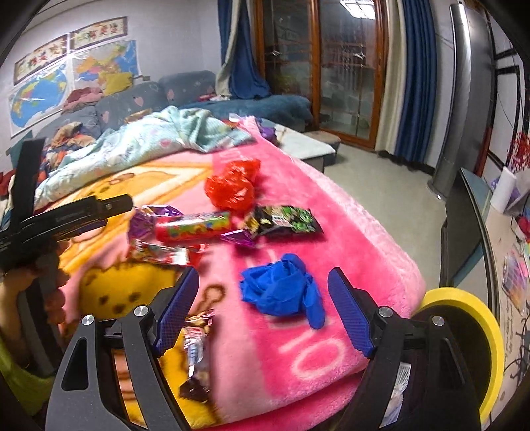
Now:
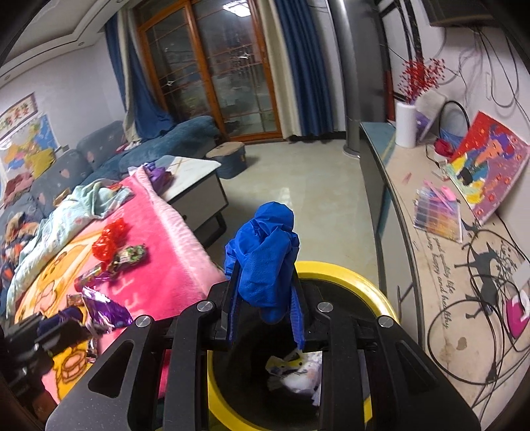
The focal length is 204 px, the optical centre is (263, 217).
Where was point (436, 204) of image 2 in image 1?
[517, 275]
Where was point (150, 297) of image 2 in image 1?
hidden
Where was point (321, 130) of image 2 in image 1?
[412, 157]
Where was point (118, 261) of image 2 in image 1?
[270, 221]
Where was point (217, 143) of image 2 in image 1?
[307, 129]
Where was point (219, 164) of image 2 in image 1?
[333, 150]
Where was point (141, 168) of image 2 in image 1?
[251, 118]
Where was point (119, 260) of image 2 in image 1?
[271, 219]
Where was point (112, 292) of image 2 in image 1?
[247, 265]
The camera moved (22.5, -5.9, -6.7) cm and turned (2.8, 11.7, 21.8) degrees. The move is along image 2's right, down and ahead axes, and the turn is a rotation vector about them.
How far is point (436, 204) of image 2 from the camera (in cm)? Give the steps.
Match in image 1: (517, 275)
Lens distortion: too large to triangulate
Depth by eye ≈ 38.2 cm
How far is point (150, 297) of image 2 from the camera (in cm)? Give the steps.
Match in image 1: hidden, so can't triangulate
Depth by eye ≈ 24.2 cm
